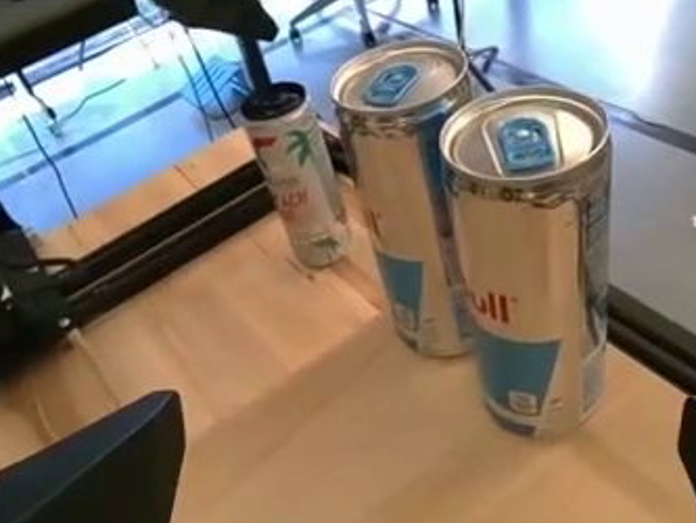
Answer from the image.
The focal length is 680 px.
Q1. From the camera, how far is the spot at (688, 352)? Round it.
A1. I'd estimate 27 centimetres.

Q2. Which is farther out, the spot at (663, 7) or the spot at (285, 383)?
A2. The farther one is the spot at (663, 7).

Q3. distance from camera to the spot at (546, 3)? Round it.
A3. Roughly 298 centimetres.

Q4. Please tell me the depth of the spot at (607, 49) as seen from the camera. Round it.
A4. 254 centimetres.

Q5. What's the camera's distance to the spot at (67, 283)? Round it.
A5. That's 67 centimetres.

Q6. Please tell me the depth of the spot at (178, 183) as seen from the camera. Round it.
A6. Somewhere near 80 centimetres.

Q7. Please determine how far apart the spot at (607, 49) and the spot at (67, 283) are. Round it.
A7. approx 239 centimetres

